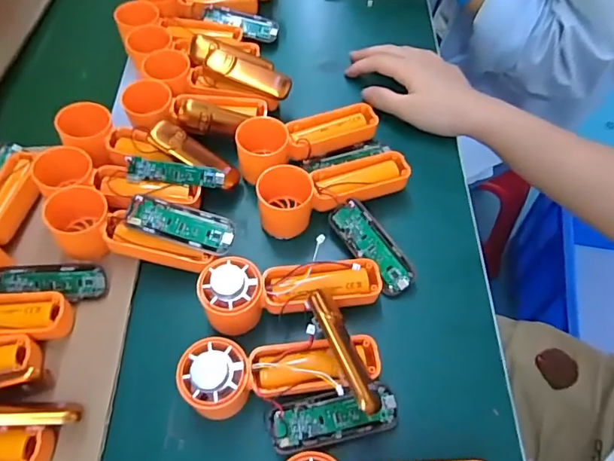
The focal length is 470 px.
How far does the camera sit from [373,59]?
0.460 m

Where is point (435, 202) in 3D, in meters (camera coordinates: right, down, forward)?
(0.114, -0.025, 0.415)

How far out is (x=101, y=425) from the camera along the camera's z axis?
31.4cm

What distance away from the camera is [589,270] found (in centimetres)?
80.6

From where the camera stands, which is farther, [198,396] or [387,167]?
[387,167]

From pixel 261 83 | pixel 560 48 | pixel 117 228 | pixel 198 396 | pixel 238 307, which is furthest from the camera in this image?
pixel 560 48

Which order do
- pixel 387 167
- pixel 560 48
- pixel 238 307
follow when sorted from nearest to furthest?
pixel 238 307 < pixel 387 167 < pixel 560 48

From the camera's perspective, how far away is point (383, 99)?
1.464 ft

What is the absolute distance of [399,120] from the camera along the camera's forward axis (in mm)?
440

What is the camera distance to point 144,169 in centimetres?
38.6

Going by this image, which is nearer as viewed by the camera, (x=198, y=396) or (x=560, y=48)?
(x=198, y=396)

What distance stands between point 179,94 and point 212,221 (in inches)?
5.88

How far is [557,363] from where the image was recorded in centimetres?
45.9

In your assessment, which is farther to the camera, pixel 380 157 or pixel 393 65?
pixel 393 65

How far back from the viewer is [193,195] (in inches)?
15.35

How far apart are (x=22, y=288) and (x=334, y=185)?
0.820 ft

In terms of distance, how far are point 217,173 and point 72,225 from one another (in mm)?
127

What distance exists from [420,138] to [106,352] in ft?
1.050

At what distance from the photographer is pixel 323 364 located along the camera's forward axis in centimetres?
31.3

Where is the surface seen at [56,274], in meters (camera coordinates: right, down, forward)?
(-0.191, 0.033, 0.356)

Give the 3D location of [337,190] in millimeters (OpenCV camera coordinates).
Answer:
(25, -32, 377)

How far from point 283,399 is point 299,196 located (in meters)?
0.173

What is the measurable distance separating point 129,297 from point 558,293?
0.743 m
